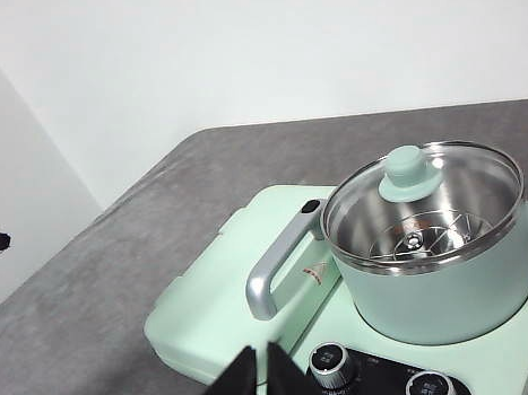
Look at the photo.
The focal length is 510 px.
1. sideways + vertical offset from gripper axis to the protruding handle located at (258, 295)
left: 0.1 cm, down: 13.6 cm
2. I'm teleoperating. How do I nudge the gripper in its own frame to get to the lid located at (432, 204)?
right: 13.7 cm, down: 4.8 cm, forward: 28.3 cm
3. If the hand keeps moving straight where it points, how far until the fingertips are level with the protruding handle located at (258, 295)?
29.7 cm
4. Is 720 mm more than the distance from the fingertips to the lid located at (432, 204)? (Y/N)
Y
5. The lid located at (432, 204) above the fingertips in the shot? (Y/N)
Y
